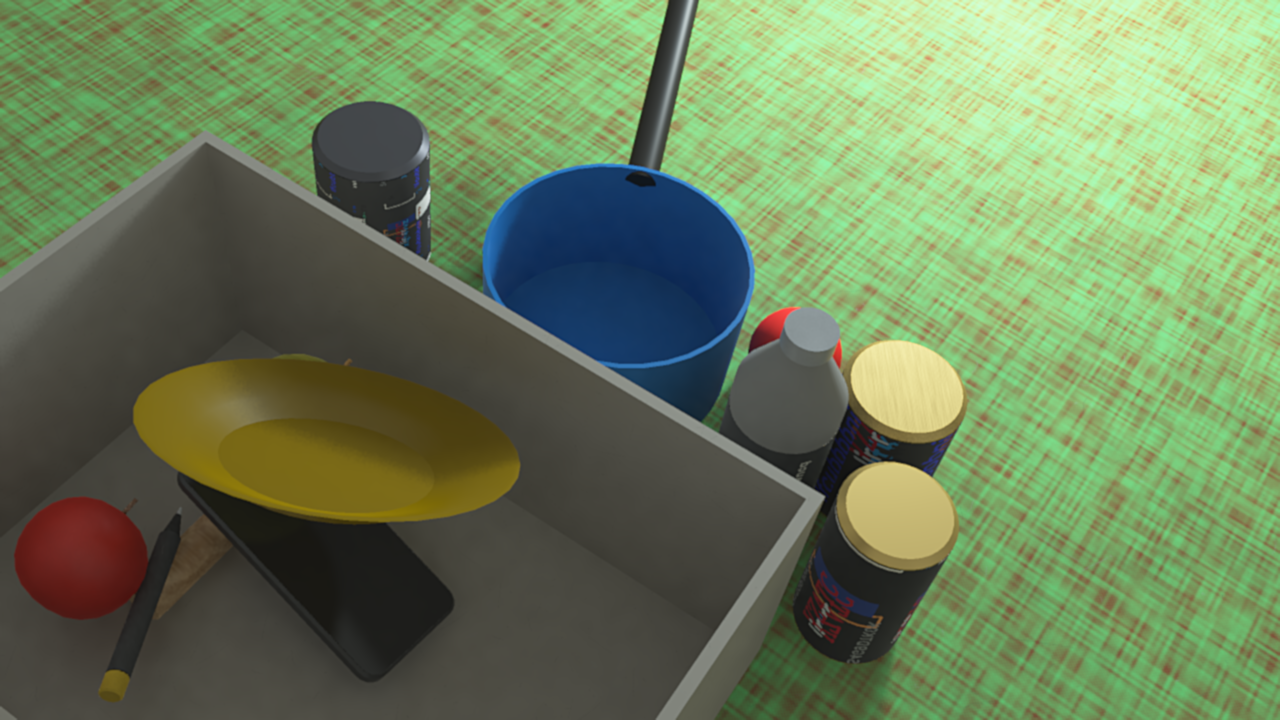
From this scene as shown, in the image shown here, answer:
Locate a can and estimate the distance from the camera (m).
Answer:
(894, 413), 0.747 m

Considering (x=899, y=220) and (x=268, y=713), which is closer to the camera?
(x=268, y=713)

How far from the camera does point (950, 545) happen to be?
0.685 m

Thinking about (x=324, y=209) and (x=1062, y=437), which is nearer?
(x=324, y=209)

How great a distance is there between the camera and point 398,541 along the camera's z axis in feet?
2.478

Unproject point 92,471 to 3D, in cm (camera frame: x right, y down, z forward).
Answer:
(-32.8, 6.7, 78.5)

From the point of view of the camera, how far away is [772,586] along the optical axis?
634 millimetres

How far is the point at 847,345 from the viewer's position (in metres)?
0.919

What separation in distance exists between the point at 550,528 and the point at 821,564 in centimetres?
17.2

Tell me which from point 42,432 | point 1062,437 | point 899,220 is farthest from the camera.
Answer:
point 899,220

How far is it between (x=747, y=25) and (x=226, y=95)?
43.5 cm

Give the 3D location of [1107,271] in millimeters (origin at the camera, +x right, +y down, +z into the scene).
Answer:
(354, -67, 994)

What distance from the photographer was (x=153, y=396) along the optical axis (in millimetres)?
618

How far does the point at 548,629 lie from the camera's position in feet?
2.483

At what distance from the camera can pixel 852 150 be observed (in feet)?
3.425

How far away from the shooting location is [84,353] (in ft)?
2.406

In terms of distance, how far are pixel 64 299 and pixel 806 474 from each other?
0.417m

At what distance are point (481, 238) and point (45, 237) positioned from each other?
0.969ft
